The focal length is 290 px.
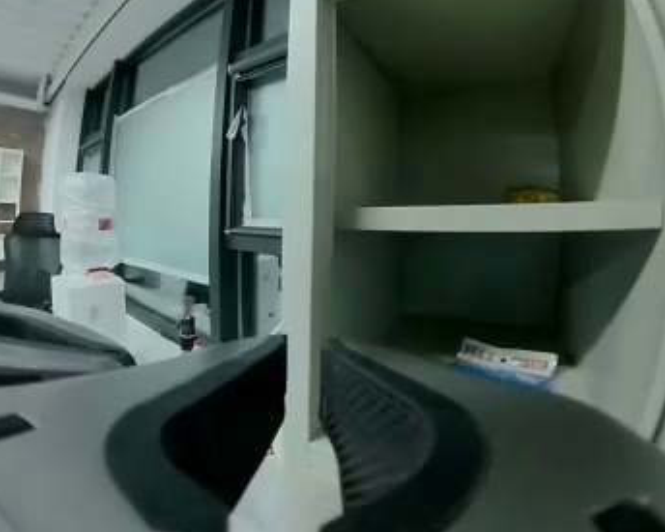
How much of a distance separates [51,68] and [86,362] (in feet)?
14.65

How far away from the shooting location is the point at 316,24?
19.6 cm

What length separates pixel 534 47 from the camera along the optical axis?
29.9 centimetres

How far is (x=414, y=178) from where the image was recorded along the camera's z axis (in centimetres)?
57.5

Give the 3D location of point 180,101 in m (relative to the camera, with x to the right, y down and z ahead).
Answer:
(-0.947, -0.991, 1.477)

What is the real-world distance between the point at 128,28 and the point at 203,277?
210.6 centimetres

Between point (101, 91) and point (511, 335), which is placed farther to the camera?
point (101, 91)

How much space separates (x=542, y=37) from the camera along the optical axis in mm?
272

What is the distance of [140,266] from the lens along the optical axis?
1.91 meters

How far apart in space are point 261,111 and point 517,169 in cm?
111.8

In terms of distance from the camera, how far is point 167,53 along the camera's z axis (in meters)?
1.61

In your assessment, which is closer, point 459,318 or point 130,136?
point 459,318

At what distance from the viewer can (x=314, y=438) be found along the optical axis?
0.26 m

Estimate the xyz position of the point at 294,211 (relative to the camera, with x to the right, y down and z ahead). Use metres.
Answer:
(-0.030, -0.043, 0.231)

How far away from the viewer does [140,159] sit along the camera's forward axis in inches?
70.13

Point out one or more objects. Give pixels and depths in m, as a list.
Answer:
- small flat packet (507, 362): 0.361 m

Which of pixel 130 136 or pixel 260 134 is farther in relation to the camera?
pixel 130 136

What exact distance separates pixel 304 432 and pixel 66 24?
3.53 m
